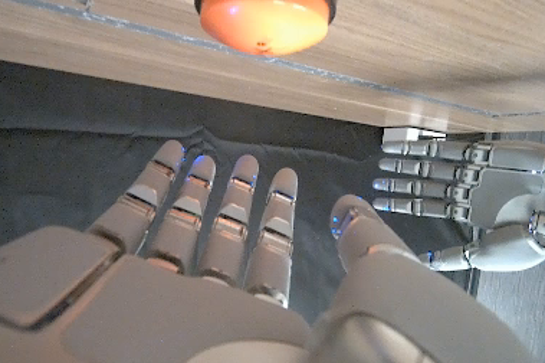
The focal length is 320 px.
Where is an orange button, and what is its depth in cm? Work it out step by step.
Location: (263, 15)
Opposite edges: (202, 18), (328, 18)
Span in pixels = 328 - 202 = 126 px
Actual span ≈ 6.2 cm
Distance from the camera = focal length * actual span / span in pixels = 320 * 6.2 / 126 = 15.7 cm
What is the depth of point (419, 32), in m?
0.24
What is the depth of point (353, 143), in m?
0.77
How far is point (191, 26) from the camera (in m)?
0.27
